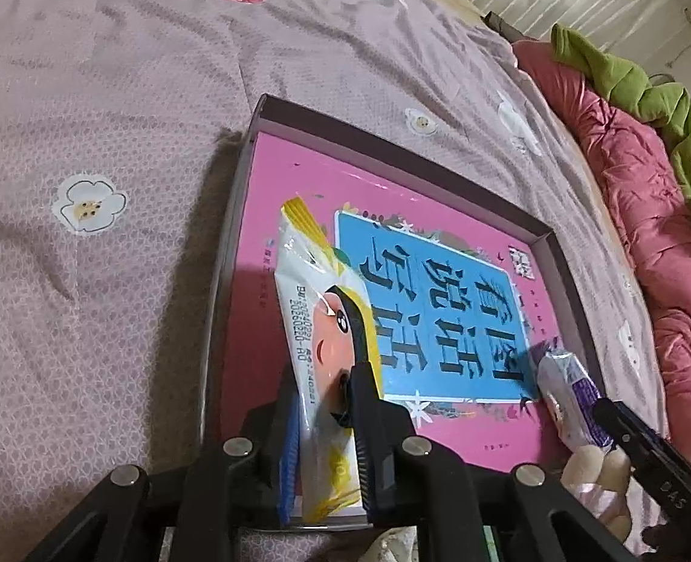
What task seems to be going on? The gripper seems to be picking up or placing a white and yellow packet at the shallow box.
Looking at this photo, what's the depth of the shallow box at (555, 250), in cm? Reply in plain English. The shallow box at (555, 250) sits about 32.4 centimeters away.
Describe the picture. A black gripper is at a white and yellow packet over a shallow box with a pink and blue Chinese-printed cover inside, on a mauve flowered bedspread with pink and green fabric behind.
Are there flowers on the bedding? Yes, white flowers.
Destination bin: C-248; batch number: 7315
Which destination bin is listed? The destination bin is C-248.
In terms of depth, which comes first from the camera: the pink patterned sheet at (32, 219) or the spot at (101, 523)? Reply in plain English. That's the spot at (101, 523).
Could you estimate how far the spot at (595, 447) is from the camera, in cm? Reply in plain English. Depth: 16.3 centimeters.
